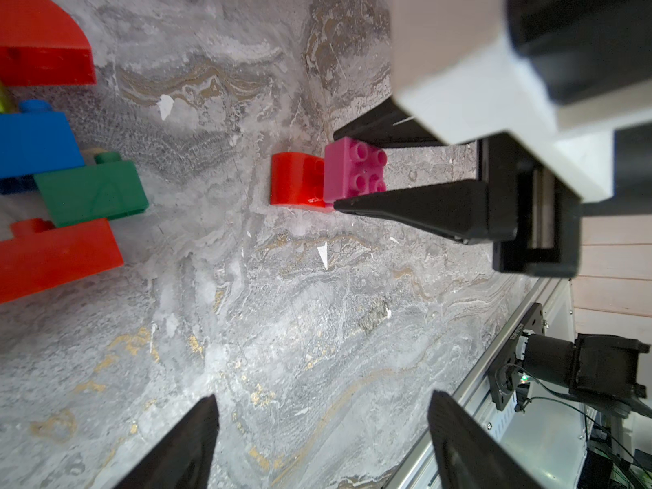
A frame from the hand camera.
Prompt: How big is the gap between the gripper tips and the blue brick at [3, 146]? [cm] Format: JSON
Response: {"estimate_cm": 13.7}

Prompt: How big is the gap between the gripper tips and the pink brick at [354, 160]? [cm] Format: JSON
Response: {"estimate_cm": 11.2}

